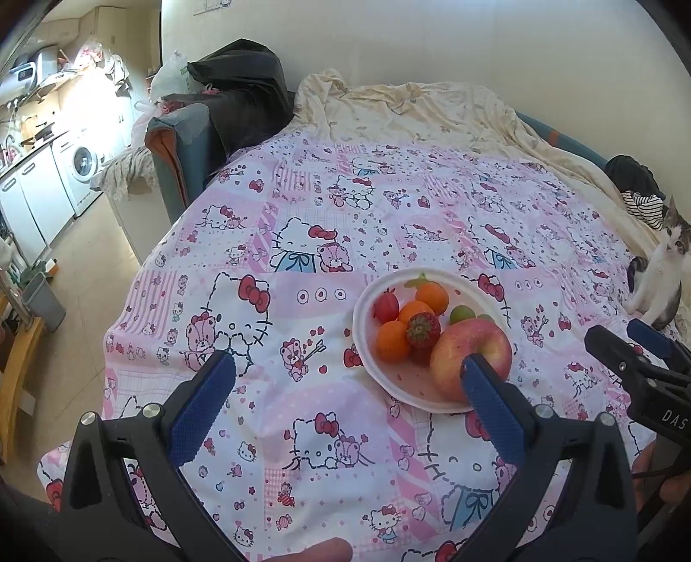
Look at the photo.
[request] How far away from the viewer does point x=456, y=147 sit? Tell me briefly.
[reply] 87.2 cm.
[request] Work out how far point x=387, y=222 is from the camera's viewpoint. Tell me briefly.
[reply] The depth is 44.6 cm.
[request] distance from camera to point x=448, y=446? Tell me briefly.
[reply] I'd estimate 20.2 cm.
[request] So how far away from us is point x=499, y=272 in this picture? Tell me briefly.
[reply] Point x=499, y=272 sits about 36.4 cm away.
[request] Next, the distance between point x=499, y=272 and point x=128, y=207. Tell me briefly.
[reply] Just about 95.7 cm.
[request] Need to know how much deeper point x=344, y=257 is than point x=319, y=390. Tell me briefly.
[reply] My estimate is 12.5 cm.
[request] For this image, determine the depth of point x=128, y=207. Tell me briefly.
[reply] Its depth is about 59.3 cm.
